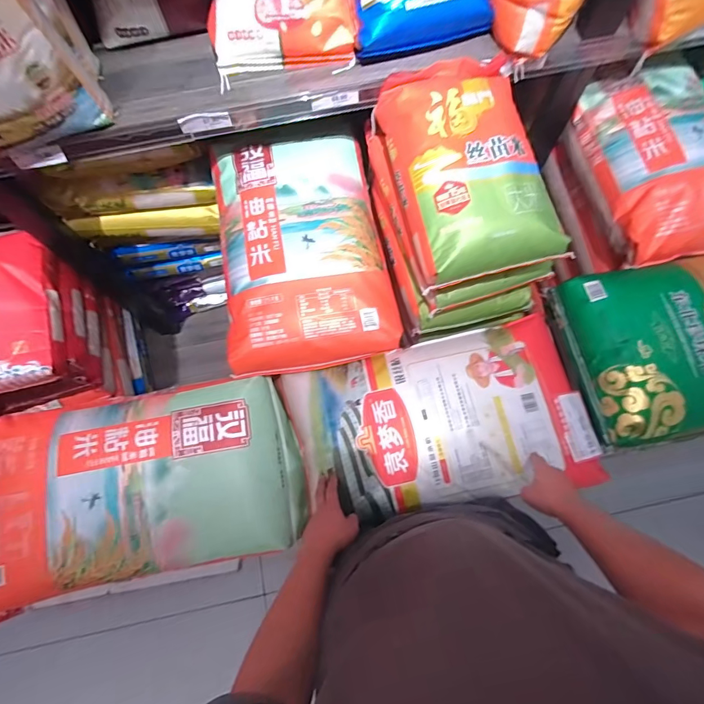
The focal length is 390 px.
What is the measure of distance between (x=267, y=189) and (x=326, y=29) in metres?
0.321

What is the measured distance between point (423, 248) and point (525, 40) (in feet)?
1.482

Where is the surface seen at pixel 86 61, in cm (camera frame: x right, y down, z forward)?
(-51.6, -56.5, 76.5)

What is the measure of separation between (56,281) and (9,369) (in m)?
0.258

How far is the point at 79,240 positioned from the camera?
3.636 ft

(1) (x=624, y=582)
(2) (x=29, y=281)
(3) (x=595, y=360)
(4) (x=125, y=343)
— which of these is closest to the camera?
(1) (x=624, y=582)

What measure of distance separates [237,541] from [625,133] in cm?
122.3

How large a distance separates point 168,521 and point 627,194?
46.64 inches

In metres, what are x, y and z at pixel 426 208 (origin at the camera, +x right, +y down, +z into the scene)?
(0.144, -0.278, 0.765)

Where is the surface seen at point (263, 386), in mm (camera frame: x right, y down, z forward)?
(-195, 77, 871)

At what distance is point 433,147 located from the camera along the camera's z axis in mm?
757

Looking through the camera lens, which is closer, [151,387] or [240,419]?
[240,419]

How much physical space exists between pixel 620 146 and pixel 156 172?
1.131 meters

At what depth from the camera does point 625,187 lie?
0.878 metres

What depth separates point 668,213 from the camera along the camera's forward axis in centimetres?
86.2

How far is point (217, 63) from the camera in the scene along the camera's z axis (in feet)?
2.606

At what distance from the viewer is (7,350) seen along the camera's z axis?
0.978m

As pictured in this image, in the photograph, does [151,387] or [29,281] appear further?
[151,387]

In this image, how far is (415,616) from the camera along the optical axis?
344 mm

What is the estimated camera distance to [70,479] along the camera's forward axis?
30.26 inches

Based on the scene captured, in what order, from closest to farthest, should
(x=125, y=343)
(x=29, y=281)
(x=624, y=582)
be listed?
(x=624, y=582) < (x=29, y=281) < (x=125, y=343)

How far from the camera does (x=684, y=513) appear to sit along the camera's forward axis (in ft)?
6.415

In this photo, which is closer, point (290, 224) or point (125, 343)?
point (290, 224)
